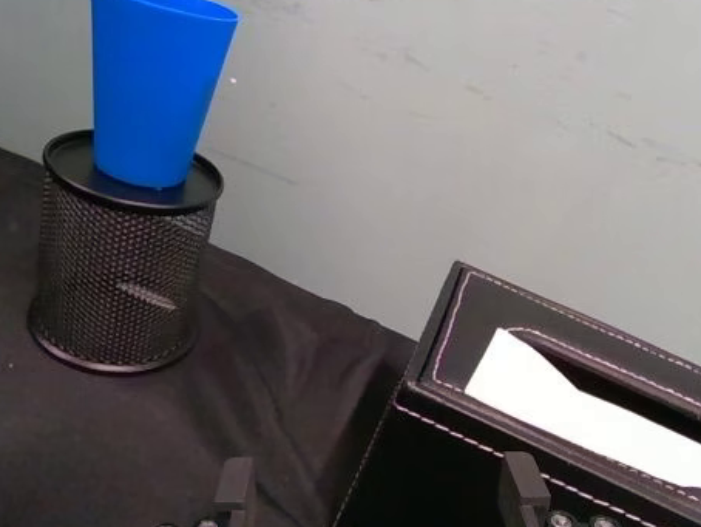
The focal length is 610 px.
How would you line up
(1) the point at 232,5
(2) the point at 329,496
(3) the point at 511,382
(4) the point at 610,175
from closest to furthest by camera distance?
(3) the point at 511,382, (2) the point at 329,496, (4) the point at 610,175, (1) the point at 232,5

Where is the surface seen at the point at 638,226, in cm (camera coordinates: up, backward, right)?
(3.9, -64.6, 30.3)

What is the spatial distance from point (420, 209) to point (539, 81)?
0.607 ft

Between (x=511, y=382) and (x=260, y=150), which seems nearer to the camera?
(x=511, y=382)

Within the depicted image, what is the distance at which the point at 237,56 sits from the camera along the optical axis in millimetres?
699

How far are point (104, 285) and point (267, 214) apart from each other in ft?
1.614

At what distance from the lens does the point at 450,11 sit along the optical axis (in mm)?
620

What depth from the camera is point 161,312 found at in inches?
11.75

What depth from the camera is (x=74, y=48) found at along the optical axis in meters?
0.754

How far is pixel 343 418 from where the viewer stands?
331 millimetres

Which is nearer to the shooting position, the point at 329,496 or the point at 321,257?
the point at 329,496

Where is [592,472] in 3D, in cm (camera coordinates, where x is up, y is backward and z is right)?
(-7.1, -20.6, 8.2)

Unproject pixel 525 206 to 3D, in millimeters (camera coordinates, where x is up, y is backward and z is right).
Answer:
(62, -670, 191)

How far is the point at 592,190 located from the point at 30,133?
0.722 meters

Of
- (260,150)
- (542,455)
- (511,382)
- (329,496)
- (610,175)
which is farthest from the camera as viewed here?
(260,150)

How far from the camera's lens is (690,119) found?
23.45 inches

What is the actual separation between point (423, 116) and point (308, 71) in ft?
0.458

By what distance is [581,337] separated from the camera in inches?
11.50

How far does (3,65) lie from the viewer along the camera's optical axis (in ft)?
2.600

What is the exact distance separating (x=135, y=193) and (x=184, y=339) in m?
0.097

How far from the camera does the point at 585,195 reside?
25.53 inches

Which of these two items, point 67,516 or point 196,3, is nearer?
point 67,516

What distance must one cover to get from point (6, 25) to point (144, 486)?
74.3 centimetres
